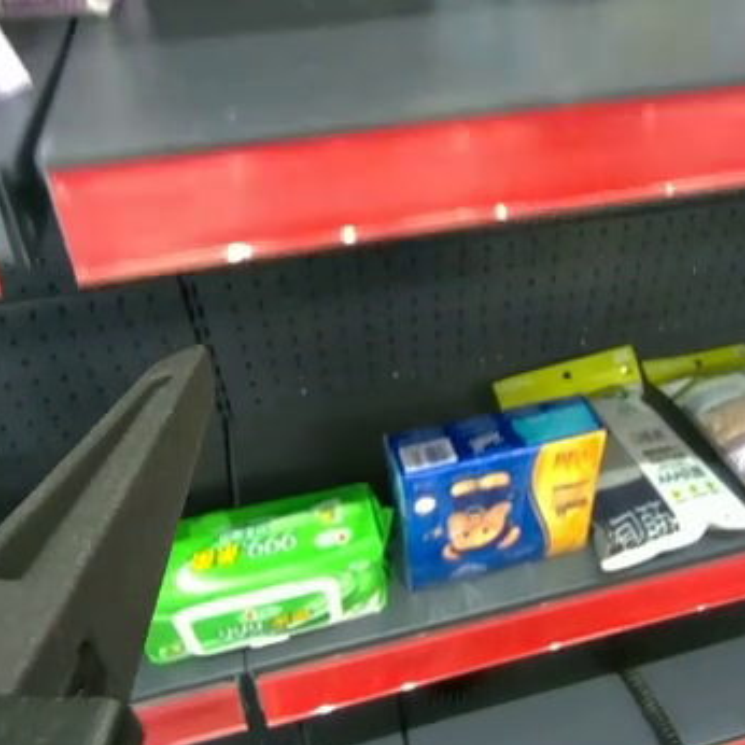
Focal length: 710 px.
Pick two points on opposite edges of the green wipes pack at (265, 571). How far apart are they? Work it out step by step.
Real size ≈ 10.5 cm
Opposite edges: (253, 507), (279, 640)
Size in pixels = √((279 − 253)² + (640 − 507)²) = 136 px
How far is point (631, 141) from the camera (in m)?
0.29
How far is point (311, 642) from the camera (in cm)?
55.1
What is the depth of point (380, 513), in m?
0.52
